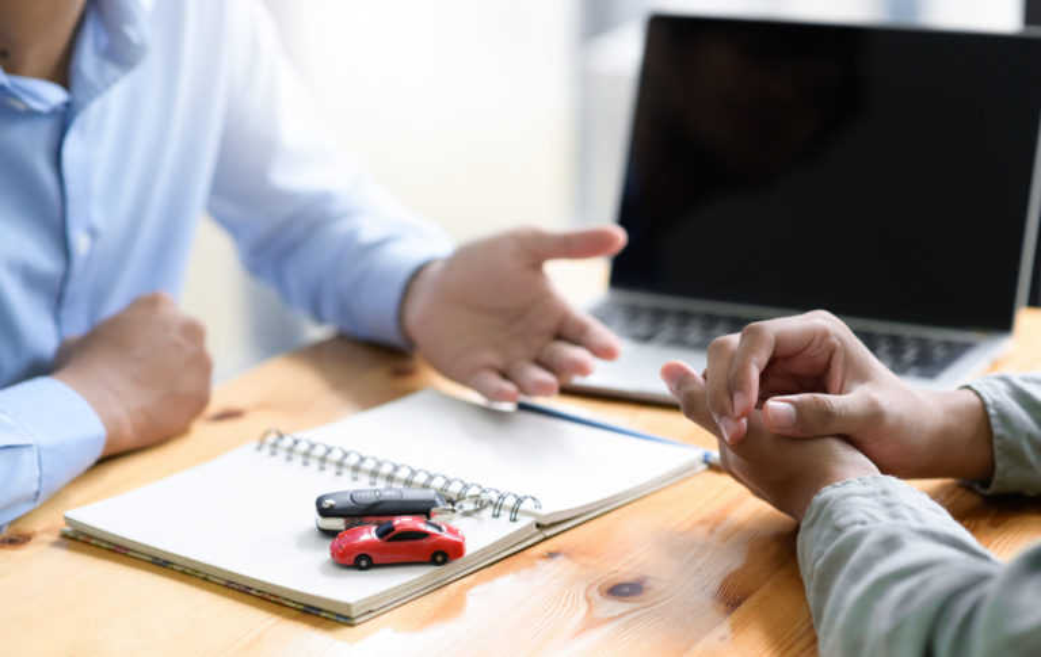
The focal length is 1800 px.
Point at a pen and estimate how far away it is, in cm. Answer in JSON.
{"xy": [611, 427], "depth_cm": 112.9}
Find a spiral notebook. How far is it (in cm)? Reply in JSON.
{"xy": [380, 449], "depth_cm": 109.0}
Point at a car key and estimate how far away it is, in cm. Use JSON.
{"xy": [386, 507], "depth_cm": 96.9}
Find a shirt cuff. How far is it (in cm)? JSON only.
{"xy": [870, 514], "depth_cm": 90.4}
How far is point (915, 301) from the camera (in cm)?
129.0
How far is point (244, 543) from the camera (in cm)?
97.1
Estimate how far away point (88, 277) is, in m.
1.296
